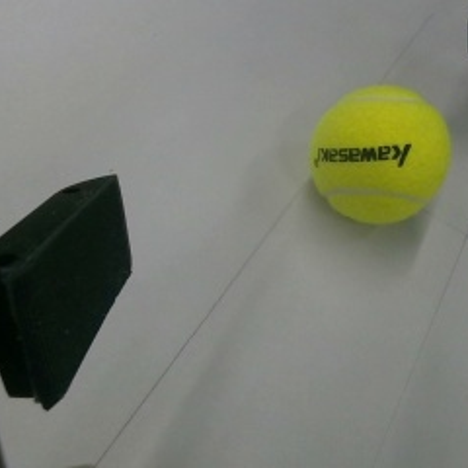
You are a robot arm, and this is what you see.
what is distance of the tennis ball to the camera
1. 7.3 centimetres
2. 18.0 centimetres
3. 11.4 centimetres
4. 28.3 centimetres
2
Looking at the picture, what's the actual width of the tennis ball?
1. 6.3 centimetres
2. 3.1 centimetres
1
